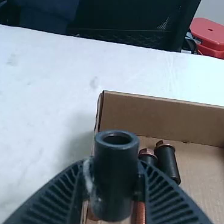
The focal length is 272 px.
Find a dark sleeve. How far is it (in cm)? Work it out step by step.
Location: (115, 152)
Endpoints: (111, 130), (111, 222)
Size in pixels = 222 - 130 = 92 px
True size ≈ 4.1 cm
Distance from the camera = focal length * true size / size in pixels = 272 * 4.1 / 92 = 12.1 cm
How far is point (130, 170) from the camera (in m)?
0.118
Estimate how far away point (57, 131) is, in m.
0.282
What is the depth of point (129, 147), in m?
0.114
